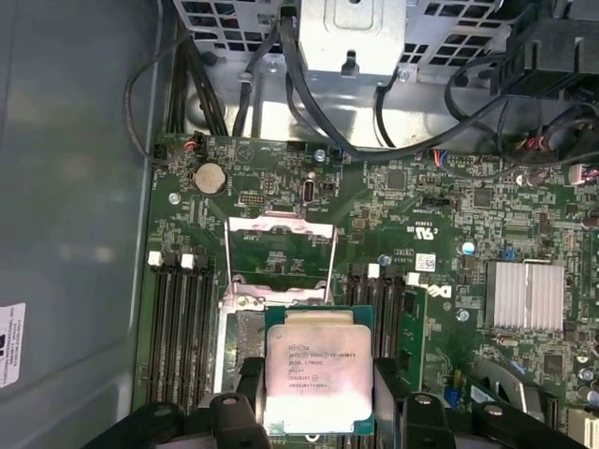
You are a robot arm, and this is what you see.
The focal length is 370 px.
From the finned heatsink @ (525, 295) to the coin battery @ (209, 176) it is 21 cm.
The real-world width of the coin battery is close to 2 cm.
